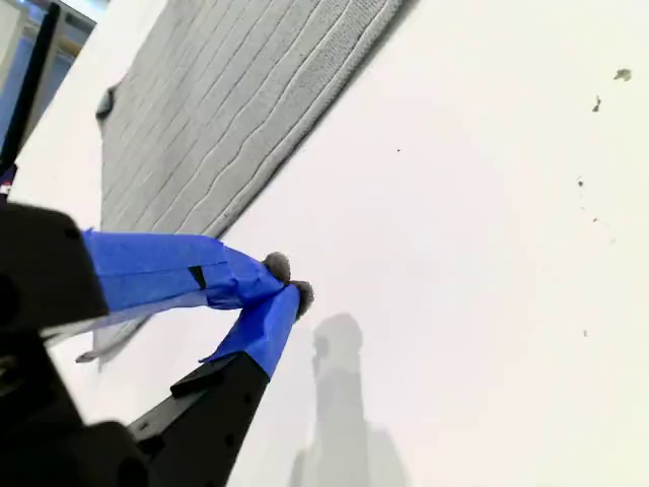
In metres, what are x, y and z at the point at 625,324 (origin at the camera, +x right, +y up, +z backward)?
(0.061, -0.017, -0.094)

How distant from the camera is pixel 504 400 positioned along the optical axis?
0.11m

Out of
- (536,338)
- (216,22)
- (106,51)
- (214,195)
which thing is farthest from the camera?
(106,51)

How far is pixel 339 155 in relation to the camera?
178mm

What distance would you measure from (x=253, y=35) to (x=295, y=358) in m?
0.20

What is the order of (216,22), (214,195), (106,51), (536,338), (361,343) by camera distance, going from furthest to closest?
(106,51) > (216,22) > (214,195) > (361,343) > (536,338)

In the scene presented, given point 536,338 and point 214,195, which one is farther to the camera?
point 214,195

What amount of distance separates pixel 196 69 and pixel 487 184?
0.25 meters

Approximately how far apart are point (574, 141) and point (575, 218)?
20 mm

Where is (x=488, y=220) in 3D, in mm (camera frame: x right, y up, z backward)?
(43, 6, -124)

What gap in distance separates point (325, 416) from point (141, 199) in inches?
8.91

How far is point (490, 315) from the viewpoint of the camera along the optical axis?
0.12m

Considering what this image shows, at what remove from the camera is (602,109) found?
109 mm

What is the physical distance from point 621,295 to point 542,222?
0.03 m

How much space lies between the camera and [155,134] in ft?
1.09

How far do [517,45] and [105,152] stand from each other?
376 mm

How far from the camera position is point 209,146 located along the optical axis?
0.858ft

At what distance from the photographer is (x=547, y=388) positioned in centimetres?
10.1

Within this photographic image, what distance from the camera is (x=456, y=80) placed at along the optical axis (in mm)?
146

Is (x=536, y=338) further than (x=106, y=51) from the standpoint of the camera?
No

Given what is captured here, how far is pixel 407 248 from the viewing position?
0.463ft

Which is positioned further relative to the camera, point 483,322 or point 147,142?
point 147,142

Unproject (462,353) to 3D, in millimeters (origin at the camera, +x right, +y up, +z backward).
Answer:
(35, -28, -118)
